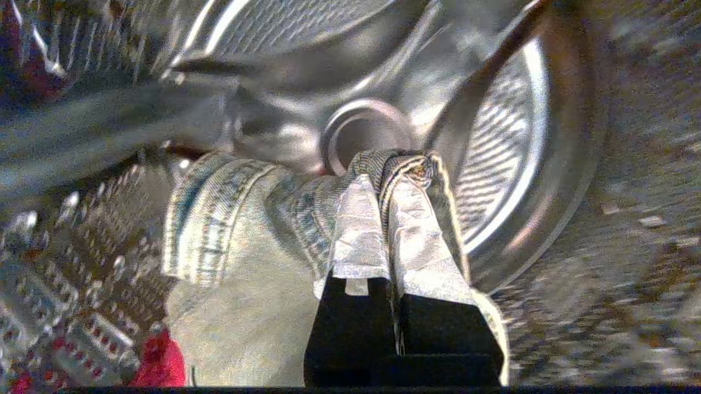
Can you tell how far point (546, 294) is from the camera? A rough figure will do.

I'd say 39 centimeters.

